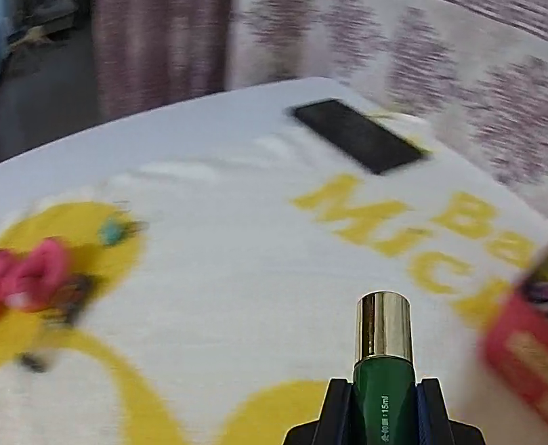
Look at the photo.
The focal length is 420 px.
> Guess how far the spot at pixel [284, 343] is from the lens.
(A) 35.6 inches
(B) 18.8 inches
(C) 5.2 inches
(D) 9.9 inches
(D) 9.9 inches
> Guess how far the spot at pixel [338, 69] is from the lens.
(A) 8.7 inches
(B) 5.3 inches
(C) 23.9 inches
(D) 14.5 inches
(C) 23.9 inches
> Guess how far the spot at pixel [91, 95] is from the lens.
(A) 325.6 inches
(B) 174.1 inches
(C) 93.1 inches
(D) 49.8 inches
(C) 93.1 inches
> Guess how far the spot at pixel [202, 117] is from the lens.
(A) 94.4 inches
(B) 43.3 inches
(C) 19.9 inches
(C) 19.9 inches
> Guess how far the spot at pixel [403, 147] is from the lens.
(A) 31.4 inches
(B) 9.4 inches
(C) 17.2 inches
(C) 17.2 inches
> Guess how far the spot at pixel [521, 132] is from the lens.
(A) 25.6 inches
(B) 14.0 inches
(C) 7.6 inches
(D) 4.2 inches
(B) 14.0 inches
